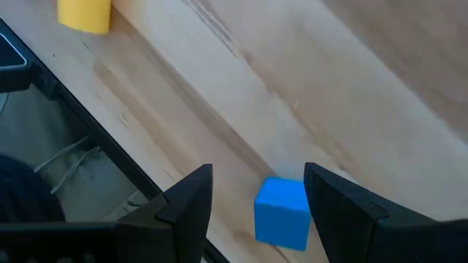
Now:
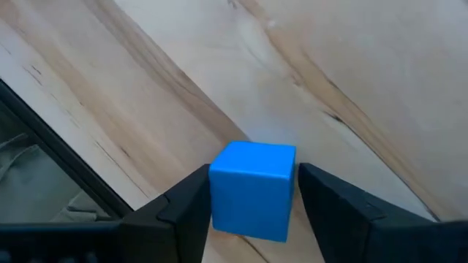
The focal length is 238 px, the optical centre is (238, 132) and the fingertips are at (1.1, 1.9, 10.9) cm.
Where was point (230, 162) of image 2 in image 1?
[268, 195]
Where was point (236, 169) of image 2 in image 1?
[273, 202]
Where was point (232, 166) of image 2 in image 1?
[271, 200]
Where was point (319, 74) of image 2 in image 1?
[328, 138]
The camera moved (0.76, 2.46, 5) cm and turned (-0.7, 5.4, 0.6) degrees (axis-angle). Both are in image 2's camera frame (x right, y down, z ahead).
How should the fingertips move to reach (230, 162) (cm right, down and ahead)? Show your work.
Same point in image 1: (268, 195)
Lens distortion: small
Corrected for the turn = (268, 195) rotated by (0.7, -5.4, -0.6) degrees = (246, 191)
Disparity in y = 191 - 162 = 29 px
Pixels from centre = 191 - 132 = 59 px
Depth = (focal length * move down - pixels from centre * move ahead) / disparity = (238 * 2.46 - 59 * 5) / 29 = (585.48 - 295) / 29 = 290.48 / 29 = 10.0 cm
Right of the camera = (x - centre x) * depth / focal length = (230 - 238) * 10.0 / 238 = -0.3 cm
Down from the camera = (y - centre y) * depth / focal length = (162 - 132) * 10.0 / 238 = 1.3 cm
From the fingertips = (right, down, depth) - fingertips = (-0.3, 1.3, 10.0) - (1.1, 1.9, 10.9) = (-1.4, -0.6, -0.9) cm
Would closing now pinch that exact spot? yes
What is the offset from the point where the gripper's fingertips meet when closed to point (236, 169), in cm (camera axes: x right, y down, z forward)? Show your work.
Same point in image 1: (273, 202)
Lens distortion: small
Corrected for the turn = (273, 202) rotated by (0.7, -5.4, -0.6) degrees = (251, 198)
Disparity in y = 198 - 169 = 29 px
Pixels from centre = 198 - 132 = 66 px
Depth = (focal length * move down - pixels from centre * move ahead) / disparity = (238 * 2.46 - 66 * 5) / 29 = (585.48 - 330) / 29 = 255.48 / 29 = 8.8 cm
Right of the camera = (x - centre x) * depth / focal length = (236 - 238) * 8.8 / 238 = -0.1 cm
Down from the camera = (y - centre y) * depth / focal length = (169 - 132) * 8.8 / 238 = 1.4 cm
From the fingertips = (right, down, depth) - fingertips = (-0.1, 1.4, 8.8) - (1.1, 1.9, 10.9) = (-1.2, -0.5, -2.1) cm
Would closing now pinch that exact spot? maybe
